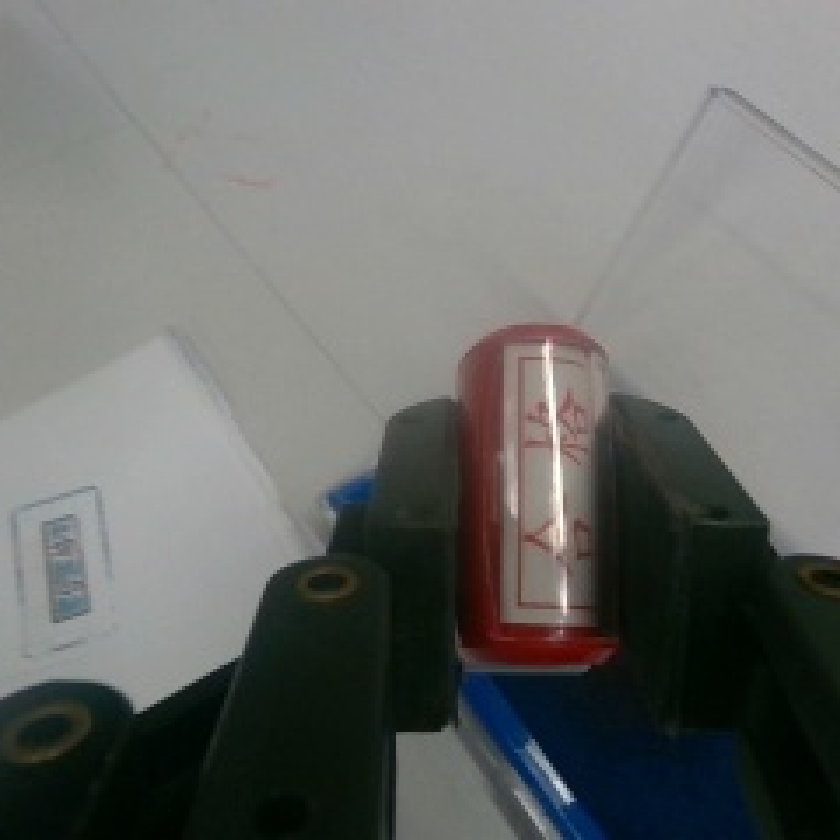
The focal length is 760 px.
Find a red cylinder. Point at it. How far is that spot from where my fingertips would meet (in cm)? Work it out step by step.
Where the fingertips would meet: at (523, 477), depth ≈ 11.2 cm
Red cylinder: at (530, 491), depth ≈ 9.1 cm
Ahead = object depth - fingertip depth = 9.1 - 11.2 = -2.1 cm
Right of the fingertips ≈ -0.1 cm
Down from the fingertips ≈ 0.0 cm
Total distance = √(ahead² + right² + down²) = √((-2.1)² + (-0.1)² + 0.0²) = 2.1 cm
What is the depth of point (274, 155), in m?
0.286
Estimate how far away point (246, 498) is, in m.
0.213
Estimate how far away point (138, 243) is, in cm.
26.4
